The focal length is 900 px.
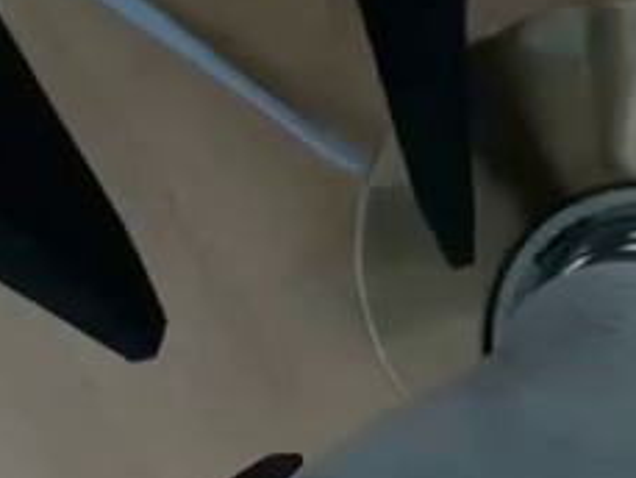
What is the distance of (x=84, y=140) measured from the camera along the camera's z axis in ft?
0.659

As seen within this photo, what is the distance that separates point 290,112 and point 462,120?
0.079 meters

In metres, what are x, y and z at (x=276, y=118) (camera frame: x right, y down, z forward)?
(-0.008, -0.024, 0.190)

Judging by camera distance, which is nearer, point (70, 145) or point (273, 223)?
point (70, 145)

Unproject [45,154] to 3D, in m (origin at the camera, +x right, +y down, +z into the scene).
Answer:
(-0.038, -0.012, 0.137)

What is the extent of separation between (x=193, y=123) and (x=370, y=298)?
0.052m

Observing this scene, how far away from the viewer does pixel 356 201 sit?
0.188 metres

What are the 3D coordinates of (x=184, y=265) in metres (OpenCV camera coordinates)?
(-0.028, 0.006, 0.199)

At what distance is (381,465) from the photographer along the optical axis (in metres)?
0.064

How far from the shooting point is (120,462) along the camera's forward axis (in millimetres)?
209

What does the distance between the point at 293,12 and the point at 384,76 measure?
0.082m

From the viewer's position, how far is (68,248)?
13.4 cm

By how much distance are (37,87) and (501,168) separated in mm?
75

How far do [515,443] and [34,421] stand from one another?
0.173m

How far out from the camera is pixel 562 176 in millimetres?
155

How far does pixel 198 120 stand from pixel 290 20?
2.8 centimetres

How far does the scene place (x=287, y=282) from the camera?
19.4cm

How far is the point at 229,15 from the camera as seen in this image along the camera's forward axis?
0.623 feet

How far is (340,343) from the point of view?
0.193 m

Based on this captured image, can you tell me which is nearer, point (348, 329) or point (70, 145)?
point (70, 145)
